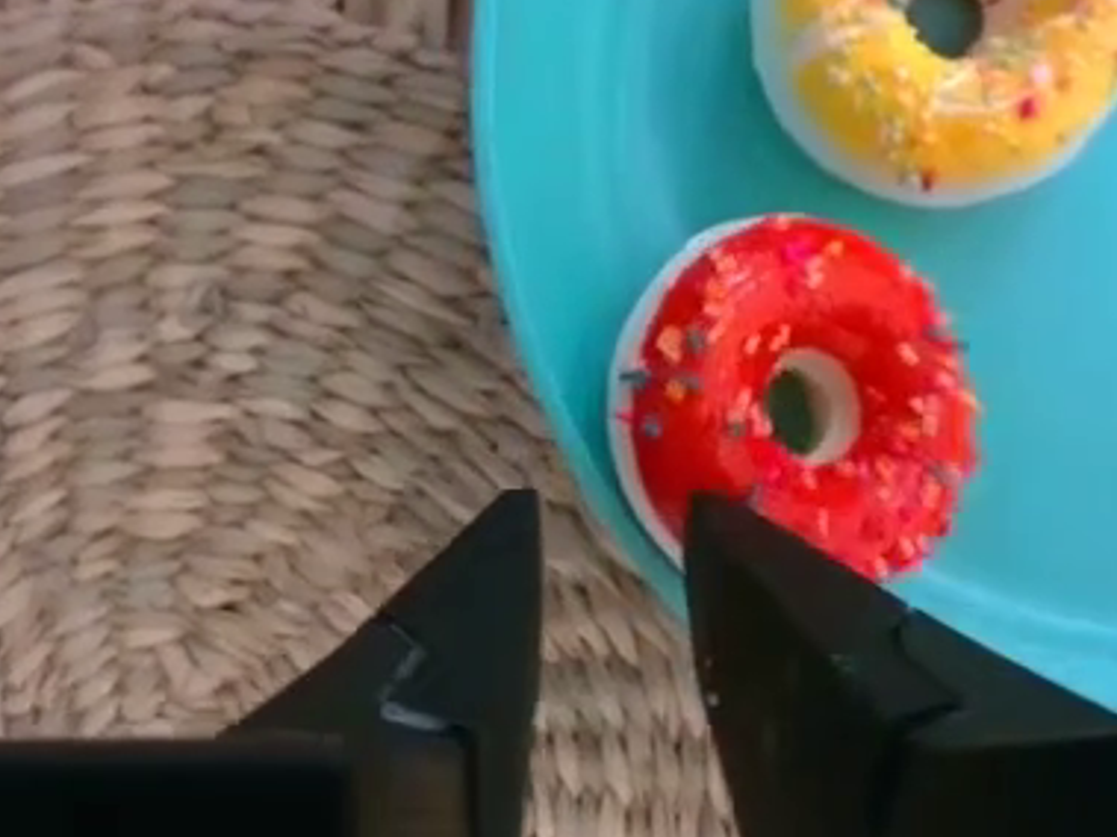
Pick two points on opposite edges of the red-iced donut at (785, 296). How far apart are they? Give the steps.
True size ~ 4.4 cm
Edges: (615, 378), (973, 409)
Apparent size = sqrt((973 - 615)**2 + (409 - 378)**2) = 359 px
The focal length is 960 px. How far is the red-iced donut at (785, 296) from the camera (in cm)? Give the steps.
Distance = focal length * true size / apparent size = 960 * 4.4 / 359 = 11.8 cm
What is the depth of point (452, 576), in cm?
8.0
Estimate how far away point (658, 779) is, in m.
0.153
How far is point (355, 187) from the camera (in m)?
0.151
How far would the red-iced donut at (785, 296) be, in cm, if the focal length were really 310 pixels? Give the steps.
Distance = focal length * true size / apparent size = 310 * 4.4 / 359 = 3.8 cm
